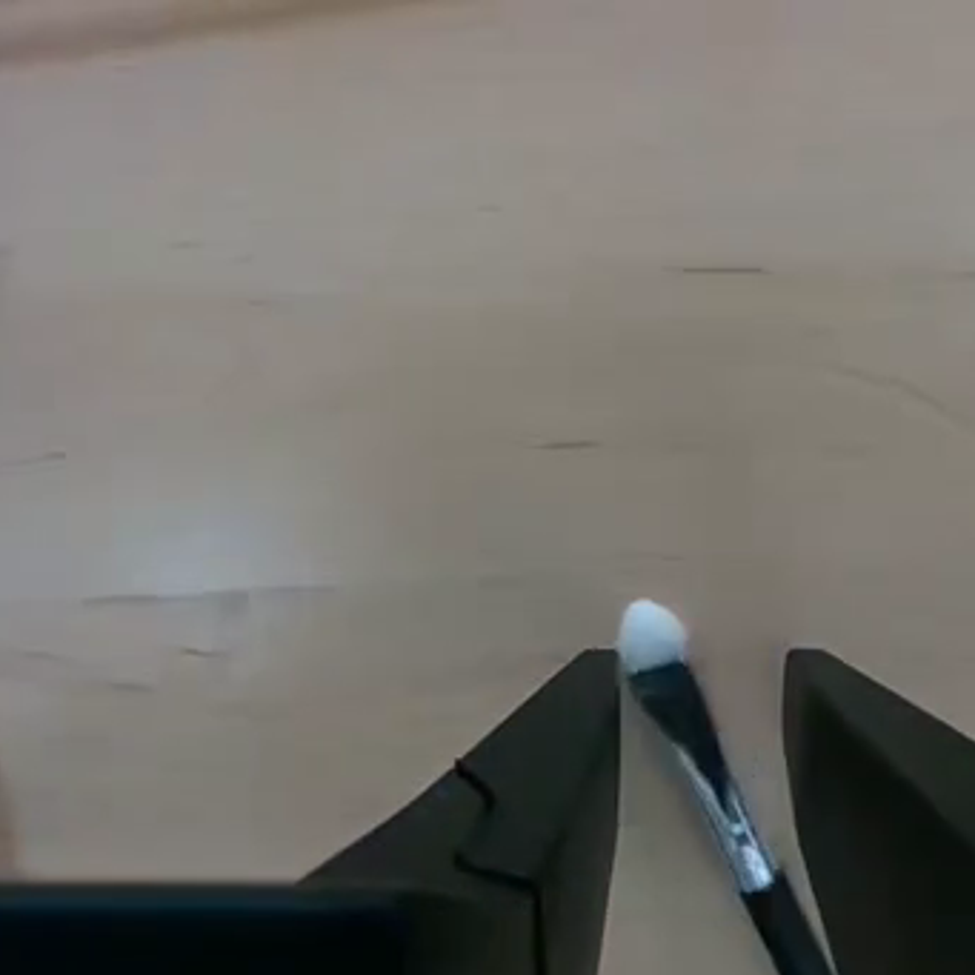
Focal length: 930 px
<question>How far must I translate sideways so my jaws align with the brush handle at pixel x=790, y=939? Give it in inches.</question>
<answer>Right 0.5 in.</answer>
